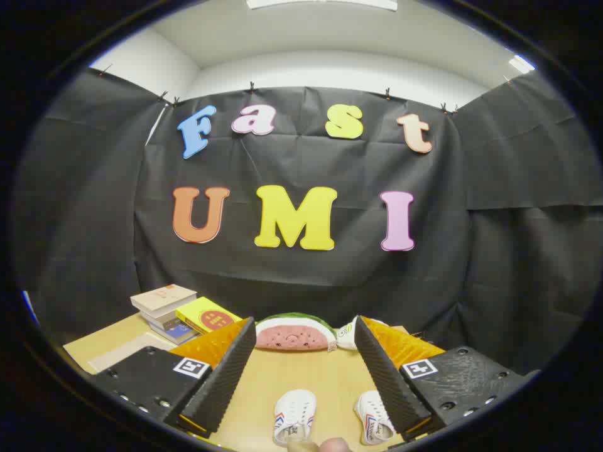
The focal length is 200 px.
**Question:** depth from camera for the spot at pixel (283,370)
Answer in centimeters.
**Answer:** 44.1 centimeters

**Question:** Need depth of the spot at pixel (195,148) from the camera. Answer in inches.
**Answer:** 37.5 inches

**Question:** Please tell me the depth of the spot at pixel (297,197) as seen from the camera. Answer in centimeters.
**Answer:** 90.1 centimeters

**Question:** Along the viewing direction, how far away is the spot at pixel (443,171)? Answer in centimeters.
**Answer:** 83.5 centimeters

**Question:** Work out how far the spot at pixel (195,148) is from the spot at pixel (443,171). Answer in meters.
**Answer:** 1.366 meters

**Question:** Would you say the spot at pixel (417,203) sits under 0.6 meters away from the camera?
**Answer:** nope

